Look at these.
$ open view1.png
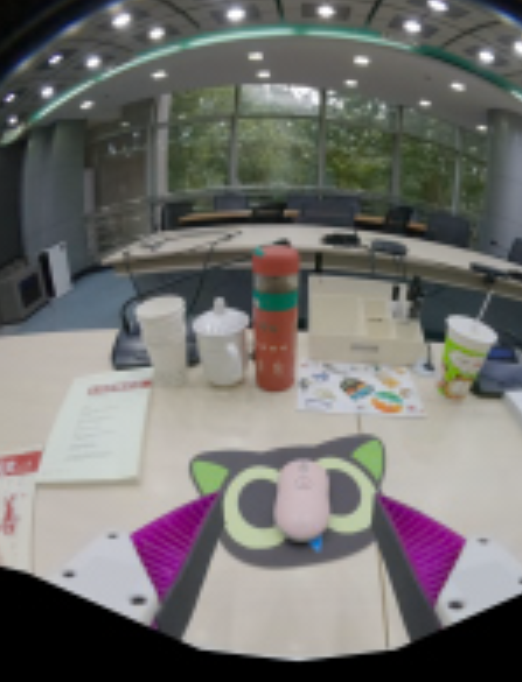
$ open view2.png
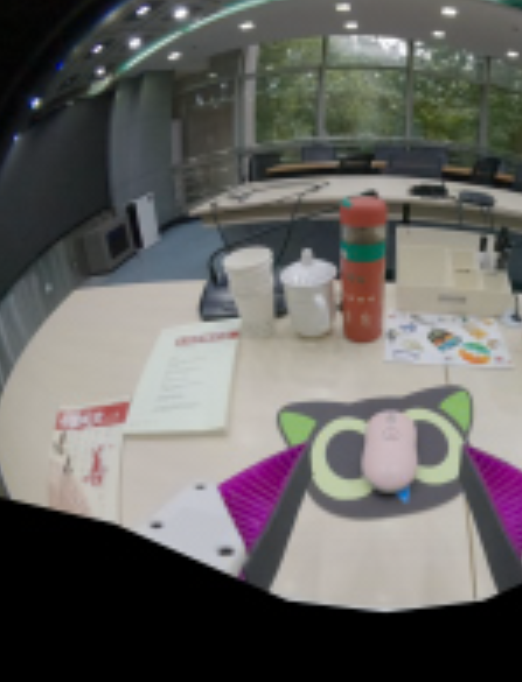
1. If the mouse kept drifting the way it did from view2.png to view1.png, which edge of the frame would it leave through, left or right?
left
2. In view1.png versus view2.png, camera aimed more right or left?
right
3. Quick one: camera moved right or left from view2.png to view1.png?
right
